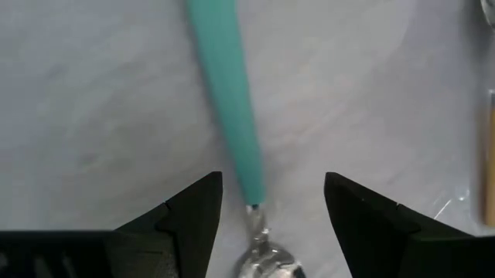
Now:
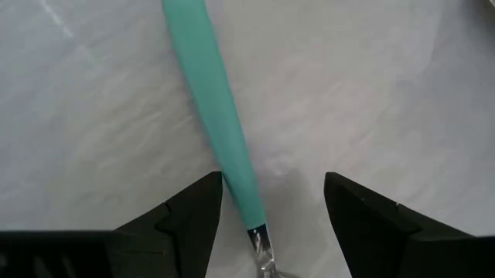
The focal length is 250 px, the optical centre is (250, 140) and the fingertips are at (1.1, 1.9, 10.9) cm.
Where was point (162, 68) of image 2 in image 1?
[171, 30]
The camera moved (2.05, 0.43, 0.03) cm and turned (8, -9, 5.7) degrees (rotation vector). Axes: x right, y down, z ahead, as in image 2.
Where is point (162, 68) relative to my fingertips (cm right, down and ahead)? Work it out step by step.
Match in image 1: (171, 30)
Lens distortion: small
Corrected for the turn = (171, 30) rotated by (-8, 9, -5.7) degrees = (207, 78)
Shift in x = 207 - 162 = 45 px
Pixels from centre = 207 - 250 = -43 px
Depth = (focal length · move right - pixels from centre · move ahead) / shift = (250 · 2.05 - (-43) · 0.03) / 45 = (512.5 - (-1.29)) / 45 = 513.79 / 45 = 11.4 cm
Right of the camera = (x - centre x) · depth / focal length = (162 - 250) · 11.4 / 250 = -4.0 cm
Down from the camera = (y - centre y) · depth / focal length = (68 - 140) · 11.4 / 250 = -3.3 cm
Offset = (right, down, depth) - fingertips = (-4.0, -3.3, 11.4) - (1.1, 1.9, 10.9) = (-5.1, -5.2, 0.5) cm
Between the fingers? no
